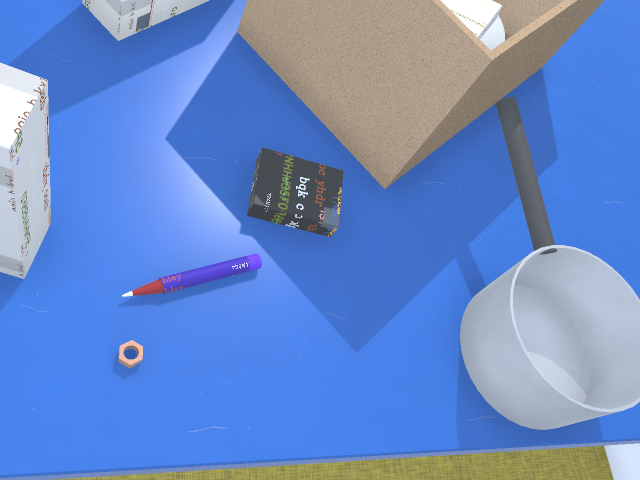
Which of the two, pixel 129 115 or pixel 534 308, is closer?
pixel 129 115

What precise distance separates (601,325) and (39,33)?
67.8cm

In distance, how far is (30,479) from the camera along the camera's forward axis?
0.507 meters

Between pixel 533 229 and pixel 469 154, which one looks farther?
pixel 469 154

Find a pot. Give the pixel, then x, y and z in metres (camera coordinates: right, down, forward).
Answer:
[553,321], at (0.265, 0.093, 0.730)

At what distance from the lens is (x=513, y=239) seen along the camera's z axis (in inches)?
30.34

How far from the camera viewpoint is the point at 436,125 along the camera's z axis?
635 mm

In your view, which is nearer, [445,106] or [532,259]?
[445,106]

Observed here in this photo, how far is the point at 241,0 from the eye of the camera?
31.25 inches

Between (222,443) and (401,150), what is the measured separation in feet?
1.139

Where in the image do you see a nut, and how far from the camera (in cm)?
(134,347), 55.4 cm

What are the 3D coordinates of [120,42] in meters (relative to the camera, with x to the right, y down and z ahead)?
(-0.218, -0.216, 0.702)

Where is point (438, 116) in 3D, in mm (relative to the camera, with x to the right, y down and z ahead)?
(116, -121, 627)

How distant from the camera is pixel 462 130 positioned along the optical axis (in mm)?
825

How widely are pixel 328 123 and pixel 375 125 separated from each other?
0.236ft

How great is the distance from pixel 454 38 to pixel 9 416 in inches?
19.13

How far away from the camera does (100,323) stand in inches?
22.03

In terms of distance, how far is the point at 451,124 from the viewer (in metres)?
0.706

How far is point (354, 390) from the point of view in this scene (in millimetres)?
613
